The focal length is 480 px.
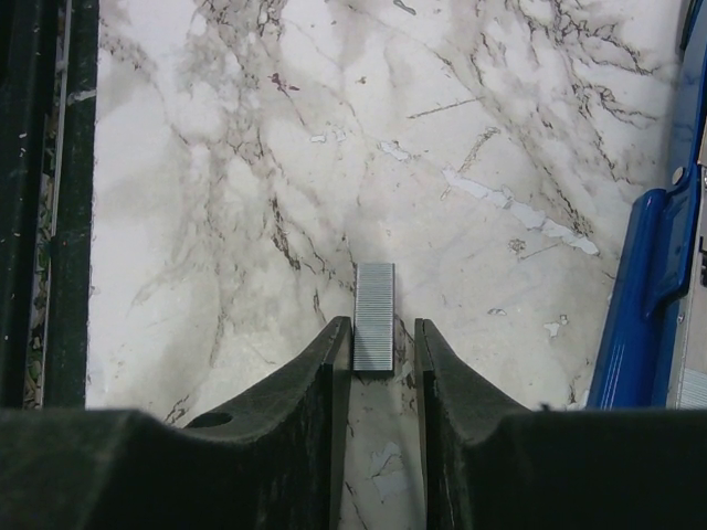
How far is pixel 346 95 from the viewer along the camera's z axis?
7.67 inches

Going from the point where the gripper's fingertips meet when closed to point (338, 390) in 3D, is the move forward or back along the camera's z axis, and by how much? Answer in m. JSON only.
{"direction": "back", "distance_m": 0.035}

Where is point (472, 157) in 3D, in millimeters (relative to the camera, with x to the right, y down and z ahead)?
(45, -40, 177)

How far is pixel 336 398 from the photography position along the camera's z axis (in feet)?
0.364

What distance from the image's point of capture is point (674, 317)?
0.124 metres

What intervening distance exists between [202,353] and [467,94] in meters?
0.138

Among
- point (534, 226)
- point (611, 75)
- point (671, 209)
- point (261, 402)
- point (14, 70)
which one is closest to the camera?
point (261, 402)

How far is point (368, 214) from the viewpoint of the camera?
0.172 m

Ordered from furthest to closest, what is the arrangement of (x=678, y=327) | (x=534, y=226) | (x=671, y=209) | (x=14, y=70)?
(x=14, y=70) → (x=534, y=226) → (x=671, y=209) → (x=678, y=327)

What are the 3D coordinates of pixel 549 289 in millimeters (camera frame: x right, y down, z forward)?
(65, 8, 153)

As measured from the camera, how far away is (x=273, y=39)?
212mm

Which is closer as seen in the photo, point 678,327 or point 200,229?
point 678,327

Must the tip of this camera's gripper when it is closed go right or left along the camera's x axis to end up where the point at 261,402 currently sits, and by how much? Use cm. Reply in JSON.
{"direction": "left", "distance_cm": 2.6}

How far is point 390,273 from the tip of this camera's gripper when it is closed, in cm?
1.9

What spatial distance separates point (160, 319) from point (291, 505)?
0.368 ft

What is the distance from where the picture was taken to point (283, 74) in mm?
202

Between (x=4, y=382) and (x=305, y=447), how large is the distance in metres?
0.138

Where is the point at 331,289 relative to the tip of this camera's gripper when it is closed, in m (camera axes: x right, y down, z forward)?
(-0.017, -0.011, 0.013)

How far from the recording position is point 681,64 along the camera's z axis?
0.185m

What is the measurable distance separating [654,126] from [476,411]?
15.9cm

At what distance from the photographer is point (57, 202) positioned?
0.195 metres

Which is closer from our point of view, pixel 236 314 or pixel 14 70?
pixel 236 314

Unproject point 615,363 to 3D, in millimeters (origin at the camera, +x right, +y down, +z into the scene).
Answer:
(78, 30, 135)

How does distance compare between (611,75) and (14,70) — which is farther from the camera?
(14,70)

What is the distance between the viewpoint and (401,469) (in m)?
0.137

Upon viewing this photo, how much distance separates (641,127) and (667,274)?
76 millimetres

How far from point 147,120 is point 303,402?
158 mm
